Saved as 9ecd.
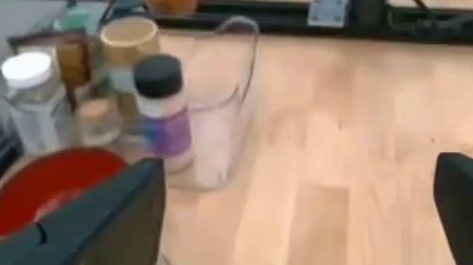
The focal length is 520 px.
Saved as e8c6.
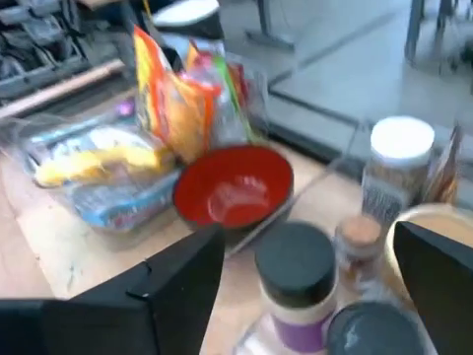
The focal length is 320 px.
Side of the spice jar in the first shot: left.
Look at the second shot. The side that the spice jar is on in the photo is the right.
